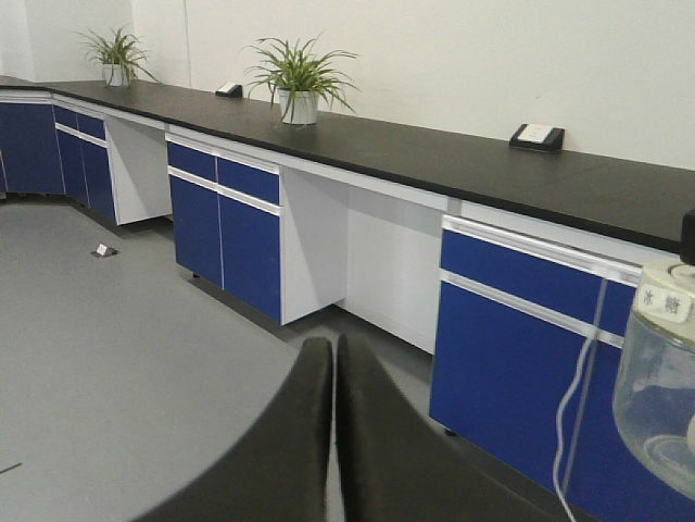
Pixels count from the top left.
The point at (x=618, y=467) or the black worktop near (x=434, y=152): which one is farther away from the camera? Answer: The black worktop near (x=434, y=152).
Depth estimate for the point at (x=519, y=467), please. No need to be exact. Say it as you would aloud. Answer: One hundred thirty-seven centimetres.
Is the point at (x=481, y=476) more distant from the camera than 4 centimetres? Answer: Yes.
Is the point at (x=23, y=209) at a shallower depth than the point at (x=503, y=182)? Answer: No.
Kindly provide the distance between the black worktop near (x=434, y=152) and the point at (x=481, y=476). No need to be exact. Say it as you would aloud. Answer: One hundred sixty-four centimetres.
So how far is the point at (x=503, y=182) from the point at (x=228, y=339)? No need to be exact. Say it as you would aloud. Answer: One hundred eighteen centimetres.
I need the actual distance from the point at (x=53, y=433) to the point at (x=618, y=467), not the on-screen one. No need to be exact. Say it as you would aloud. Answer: One hundred forty-five centimetres.
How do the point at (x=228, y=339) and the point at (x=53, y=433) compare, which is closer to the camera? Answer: The point at (x=53, y=433).
